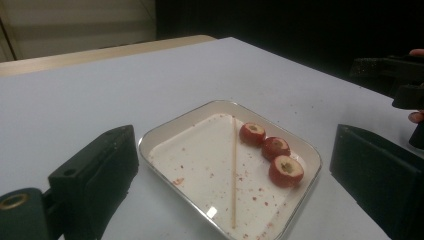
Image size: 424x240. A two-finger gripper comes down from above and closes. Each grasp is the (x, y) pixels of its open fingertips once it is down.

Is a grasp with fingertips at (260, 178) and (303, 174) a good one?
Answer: Yes

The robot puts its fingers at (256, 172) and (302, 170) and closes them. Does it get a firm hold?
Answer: Yes

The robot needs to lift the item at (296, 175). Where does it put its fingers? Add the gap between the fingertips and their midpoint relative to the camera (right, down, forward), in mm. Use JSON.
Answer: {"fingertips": [[257, 178], [305, 172]], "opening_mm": 56, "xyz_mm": [70, 55, 217]}

